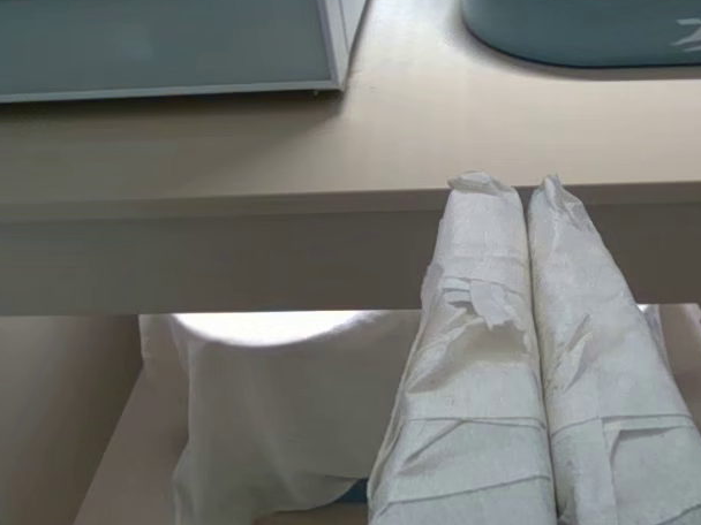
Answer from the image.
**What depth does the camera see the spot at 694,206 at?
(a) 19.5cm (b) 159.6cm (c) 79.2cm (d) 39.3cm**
d

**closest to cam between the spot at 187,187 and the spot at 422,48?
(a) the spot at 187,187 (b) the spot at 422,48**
a

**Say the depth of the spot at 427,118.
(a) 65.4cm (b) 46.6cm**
b

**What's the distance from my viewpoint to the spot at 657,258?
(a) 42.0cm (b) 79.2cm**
a

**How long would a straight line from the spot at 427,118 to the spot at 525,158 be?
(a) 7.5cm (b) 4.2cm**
a

